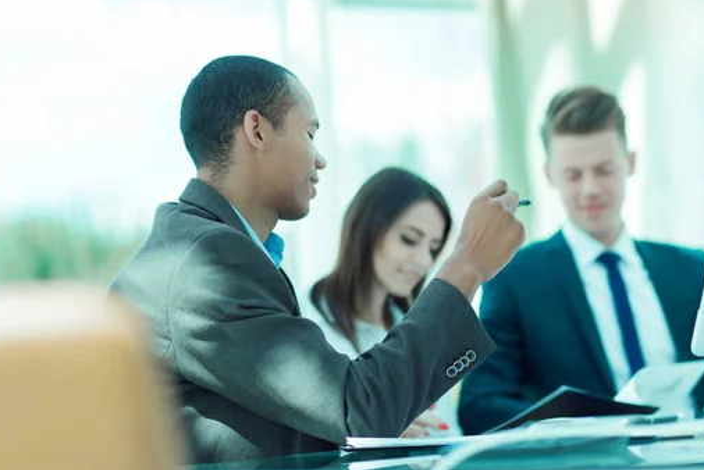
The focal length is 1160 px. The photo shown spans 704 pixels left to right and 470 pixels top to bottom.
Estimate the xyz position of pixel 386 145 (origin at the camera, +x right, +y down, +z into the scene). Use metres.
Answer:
(0.15, -0.41, 5.26)

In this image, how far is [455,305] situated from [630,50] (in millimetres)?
3992

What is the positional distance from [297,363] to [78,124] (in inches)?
142

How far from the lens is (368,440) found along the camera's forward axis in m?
1.48

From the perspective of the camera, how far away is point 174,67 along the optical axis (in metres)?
4.96

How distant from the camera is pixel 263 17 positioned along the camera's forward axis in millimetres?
5076

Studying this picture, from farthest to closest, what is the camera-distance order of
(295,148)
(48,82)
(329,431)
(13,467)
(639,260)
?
(48,82), (639,260), (295,148), (329,431), (13,467)

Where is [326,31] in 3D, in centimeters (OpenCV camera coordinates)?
(-11, -89, 507)

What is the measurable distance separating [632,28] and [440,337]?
13.3 feet

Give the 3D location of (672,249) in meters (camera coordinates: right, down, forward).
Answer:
(0.75, 0.03, 2.73)

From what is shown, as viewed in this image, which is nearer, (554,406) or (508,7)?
(554,406)

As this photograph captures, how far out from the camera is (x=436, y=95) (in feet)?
17.7

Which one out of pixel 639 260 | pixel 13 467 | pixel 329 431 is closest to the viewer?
pixel 13 467

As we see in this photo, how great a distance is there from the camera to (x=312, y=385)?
145 cm

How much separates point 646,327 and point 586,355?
0.18 metres

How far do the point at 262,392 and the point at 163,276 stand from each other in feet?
0.77

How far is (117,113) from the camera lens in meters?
4.93

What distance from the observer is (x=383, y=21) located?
17.4 ft

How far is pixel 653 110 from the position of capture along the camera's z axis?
5.23 meters

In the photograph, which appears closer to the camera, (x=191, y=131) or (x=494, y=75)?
(x=191, y=131)

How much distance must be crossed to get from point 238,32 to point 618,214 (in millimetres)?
2650

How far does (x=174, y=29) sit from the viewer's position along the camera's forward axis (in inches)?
196
